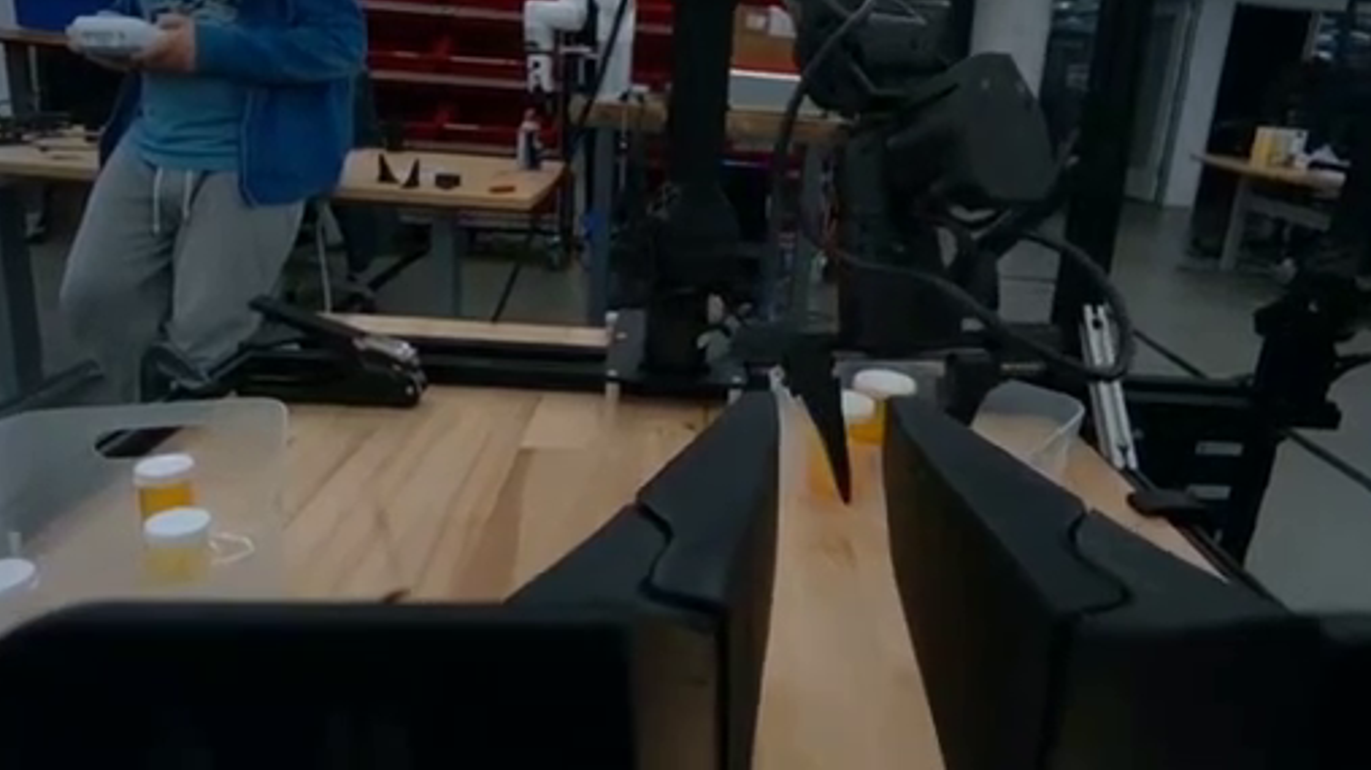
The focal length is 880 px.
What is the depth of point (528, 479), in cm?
60.0
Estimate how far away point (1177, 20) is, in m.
4.934
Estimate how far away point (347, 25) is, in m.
1.559
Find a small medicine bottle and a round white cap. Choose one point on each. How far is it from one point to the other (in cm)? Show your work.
Small medicine bottle: pixel (177, 530), depth ≈ 39.8 cm
Round white cap: pixel (158, 471), depth ≈ 45.4 cm
Gap across the image ≈ 5.0 cm
Depth gap = 45.4 - 39.8 = 5.6 cm
Distance = √(gap across the image² + depth gap²) = √(5.0² + 5.6²) = 7.5 cm
